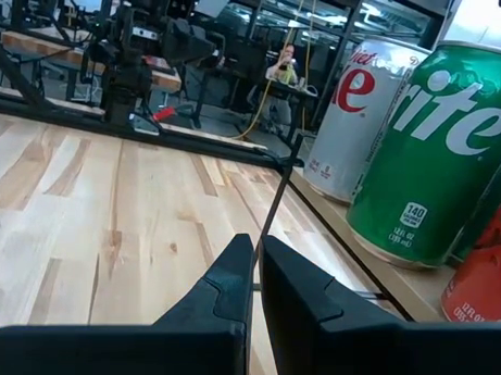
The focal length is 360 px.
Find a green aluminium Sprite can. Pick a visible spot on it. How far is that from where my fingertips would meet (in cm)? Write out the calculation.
Where the fingertips would meet: at (263, 253), depth ~ 10.9 cm
Green aluminium Sprite can: at (468, 99), depth ~ 17.6 cm
Ahead = object depth - fingertip depth = 17.6 - 10.9 = 6.7 cm
Right of the fingertips ~ 11.0 cm
Down from the fingertips ~ -6.5 cm
Total distance = sqrt(ahead**2 + right**2 + down**2) = sqrt(6.7**2 + 11.0**2 + (-6.5)**2) = 14.4 cm
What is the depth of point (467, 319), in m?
0.16
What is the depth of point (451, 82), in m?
0.18
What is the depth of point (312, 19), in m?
4.25
